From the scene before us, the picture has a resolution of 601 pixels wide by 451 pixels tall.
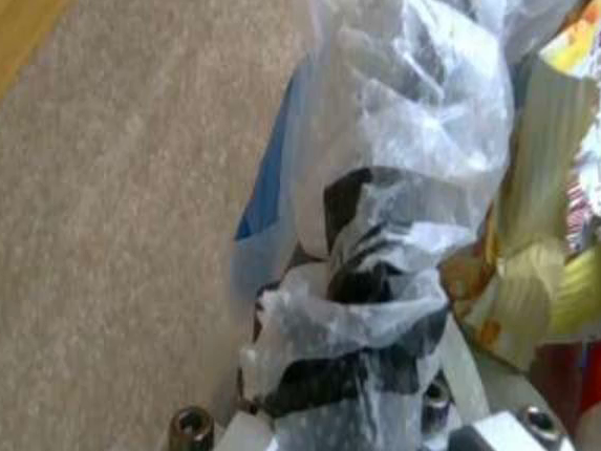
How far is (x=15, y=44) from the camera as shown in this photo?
457 millimetres

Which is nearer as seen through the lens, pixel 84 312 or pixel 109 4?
pixel 84 312

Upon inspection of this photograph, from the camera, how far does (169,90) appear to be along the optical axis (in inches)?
19.45

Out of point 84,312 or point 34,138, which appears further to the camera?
point 34,138

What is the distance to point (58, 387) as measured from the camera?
0.37 meters

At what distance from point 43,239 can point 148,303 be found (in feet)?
0.32

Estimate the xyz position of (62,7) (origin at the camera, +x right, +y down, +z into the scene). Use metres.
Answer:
(-0.236, -0.161, 0.505)

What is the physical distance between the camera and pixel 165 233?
434mm

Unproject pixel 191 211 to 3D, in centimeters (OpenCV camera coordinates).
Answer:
(-9.6, -0.9, 44.7)

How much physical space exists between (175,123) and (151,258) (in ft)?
0.36

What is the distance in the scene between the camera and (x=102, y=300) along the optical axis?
40.0 cm

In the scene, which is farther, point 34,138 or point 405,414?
point 34,138

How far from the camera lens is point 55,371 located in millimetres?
371

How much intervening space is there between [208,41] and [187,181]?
131 mm

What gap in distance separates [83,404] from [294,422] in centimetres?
32.4

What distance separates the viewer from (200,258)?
1.416ft

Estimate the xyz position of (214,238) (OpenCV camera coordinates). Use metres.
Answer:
(-0.075, 0.009, 0.441)

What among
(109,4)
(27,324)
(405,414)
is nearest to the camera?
(405,414)

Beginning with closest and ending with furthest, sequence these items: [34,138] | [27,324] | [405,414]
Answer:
[405,414] → [27,324] → [34,138]

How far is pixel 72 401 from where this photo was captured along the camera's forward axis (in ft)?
1.20

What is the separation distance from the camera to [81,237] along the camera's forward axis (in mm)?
417

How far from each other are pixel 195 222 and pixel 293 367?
0.36m

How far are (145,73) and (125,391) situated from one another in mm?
238
